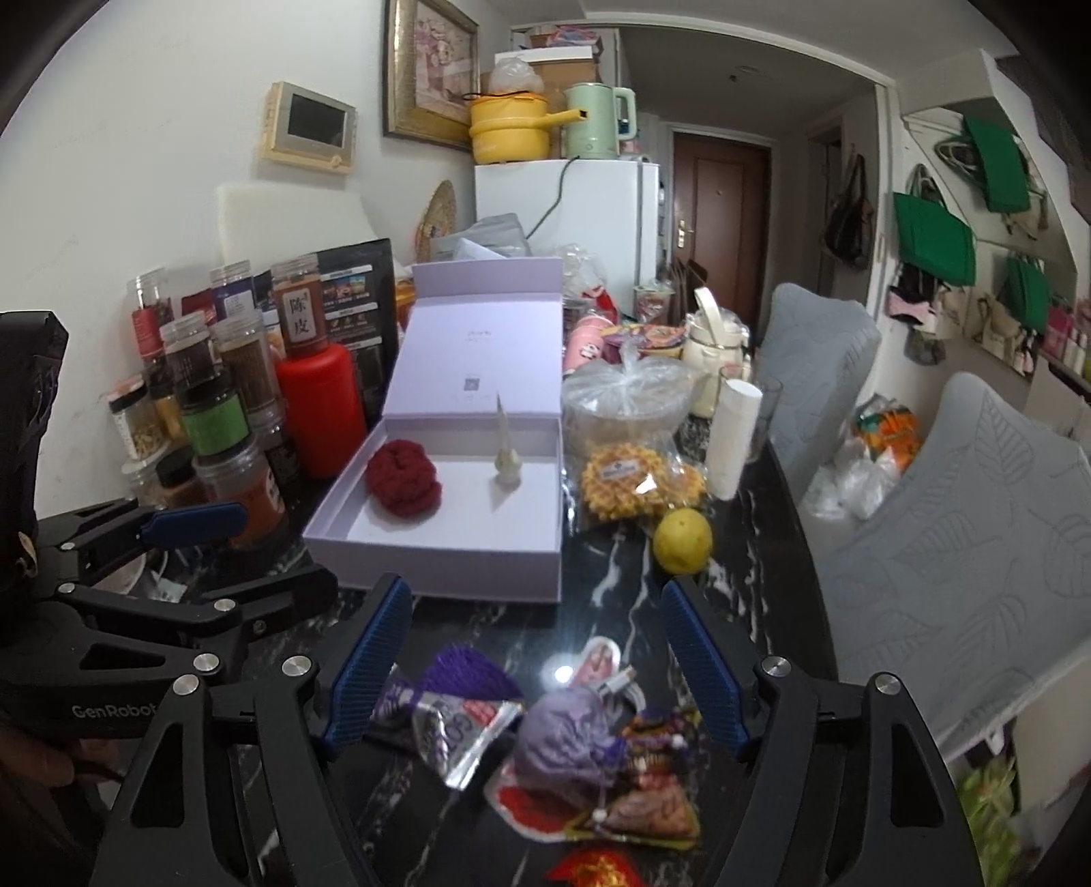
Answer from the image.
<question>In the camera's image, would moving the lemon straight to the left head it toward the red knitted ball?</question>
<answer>yes</answer>
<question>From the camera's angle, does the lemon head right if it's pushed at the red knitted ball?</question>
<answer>no</answer>
